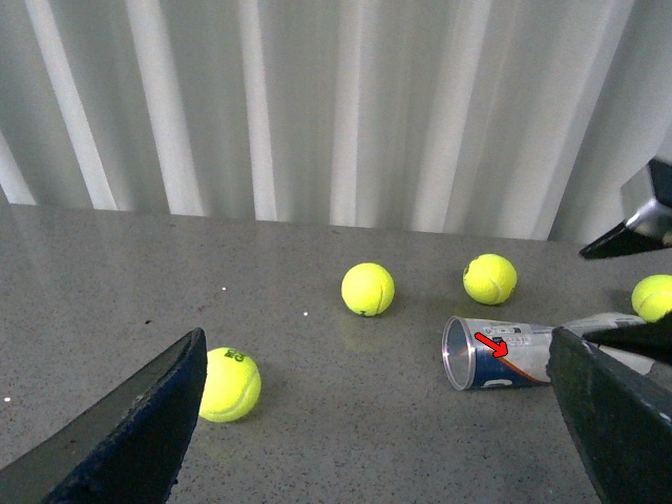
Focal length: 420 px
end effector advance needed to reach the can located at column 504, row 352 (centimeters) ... 22.2
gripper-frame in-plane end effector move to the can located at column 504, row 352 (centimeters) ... 15.3 right and 20.7 down
